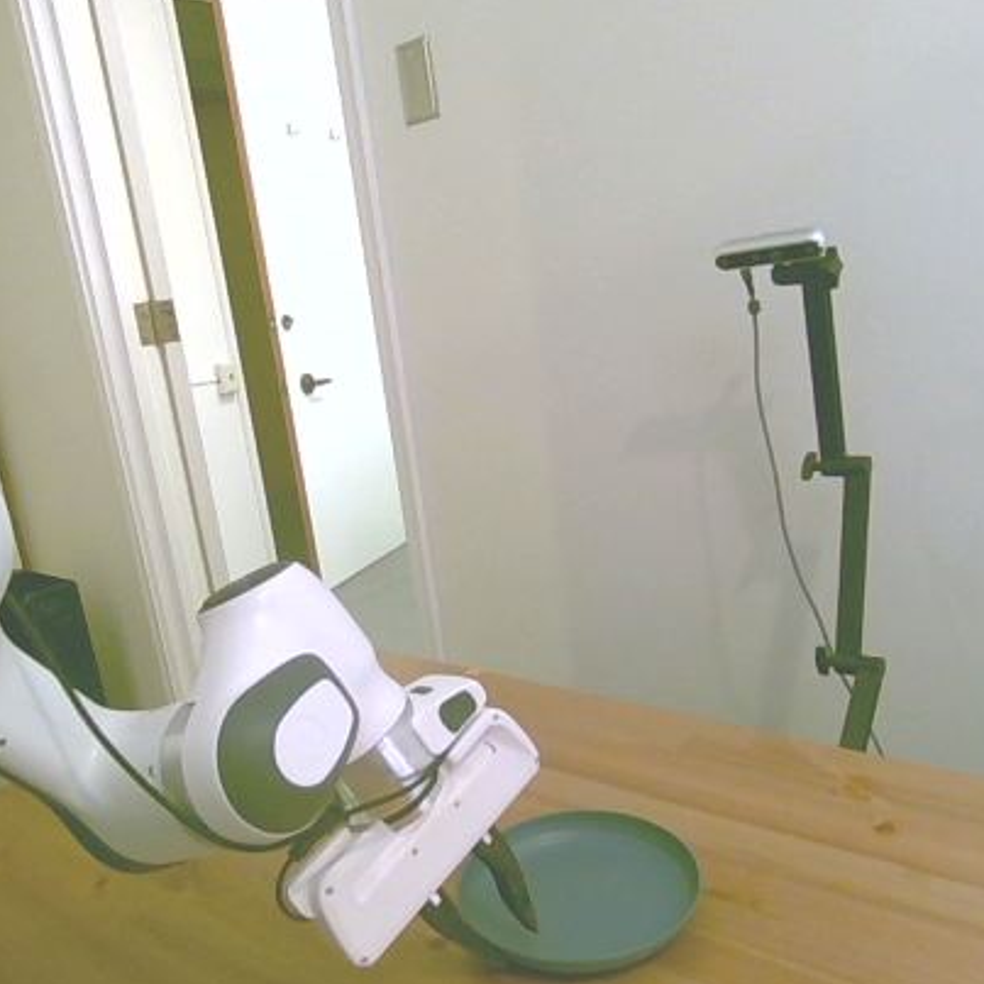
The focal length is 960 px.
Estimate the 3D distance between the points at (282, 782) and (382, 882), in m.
0.16
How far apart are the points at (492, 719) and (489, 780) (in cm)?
4.5
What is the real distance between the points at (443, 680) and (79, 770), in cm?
25.2
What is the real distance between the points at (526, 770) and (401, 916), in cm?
13.7
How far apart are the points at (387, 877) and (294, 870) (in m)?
0.06
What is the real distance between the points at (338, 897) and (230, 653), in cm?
18.3
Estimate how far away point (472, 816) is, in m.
0.68
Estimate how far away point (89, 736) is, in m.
0.58
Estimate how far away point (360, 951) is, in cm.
62.6
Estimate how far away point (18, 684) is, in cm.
54.1
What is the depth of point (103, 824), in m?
0.57
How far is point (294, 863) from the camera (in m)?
0.62
